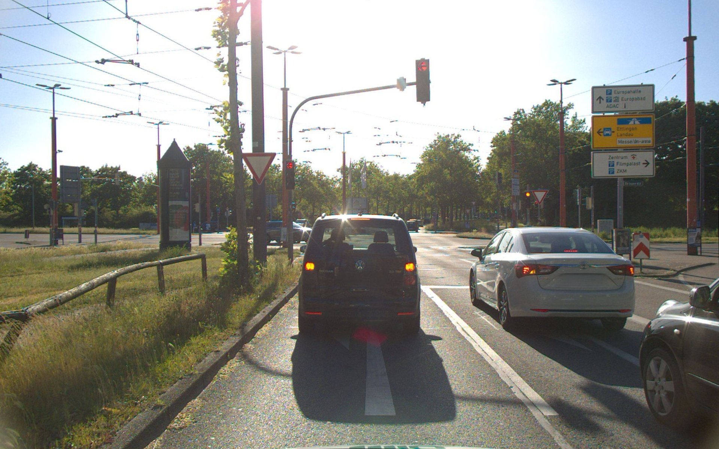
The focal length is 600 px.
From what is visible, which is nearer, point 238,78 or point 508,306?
point 508,306

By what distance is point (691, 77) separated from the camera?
2952cm

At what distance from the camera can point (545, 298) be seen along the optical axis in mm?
8154

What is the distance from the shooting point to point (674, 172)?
209ft

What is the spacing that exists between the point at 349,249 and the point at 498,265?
7.81 ft

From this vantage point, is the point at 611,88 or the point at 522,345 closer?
the point at 522,345

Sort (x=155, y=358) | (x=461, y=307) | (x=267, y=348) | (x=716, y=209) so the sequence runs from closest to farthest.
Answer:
1. (x=155, y=358)
2. (x=267, y=348)
3. (x=461, y=307)
4. (x=716, y=209)

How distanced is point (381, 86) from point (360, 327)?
10.1 metres

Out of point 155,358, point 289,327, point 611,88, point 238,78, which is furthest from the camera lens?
point 611,88

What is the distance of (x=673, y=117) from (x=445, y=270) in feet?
181

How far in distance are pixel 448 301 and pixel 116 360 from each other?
24.8 feet

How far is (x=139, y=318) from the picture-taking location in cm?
756

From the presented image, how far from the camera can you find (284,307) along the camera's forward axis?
1089 cm

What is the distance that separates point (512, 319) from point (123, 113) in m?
17.6

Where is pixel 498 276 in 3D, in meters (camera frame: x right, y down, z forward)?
(2.11, 0.84, 9.53)

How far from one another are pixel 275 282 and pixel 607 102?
15.3 metres

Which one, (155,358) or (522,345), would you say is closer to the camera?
(155,358)

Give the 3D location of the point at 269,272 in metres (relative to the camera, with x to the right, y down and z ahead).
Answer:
(-2.17, 1.12, 13.74)

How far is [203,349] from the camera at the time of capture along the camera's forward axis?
6.60m

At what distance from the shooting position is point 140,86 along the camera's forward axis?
21704mm

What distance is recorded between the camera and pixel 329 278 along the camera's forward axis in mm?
8013

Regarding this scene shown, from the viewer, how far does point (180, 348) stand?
646 centimetres

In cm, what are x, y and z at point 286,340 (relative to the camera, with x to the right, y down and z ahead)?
(-104, 150, 795)
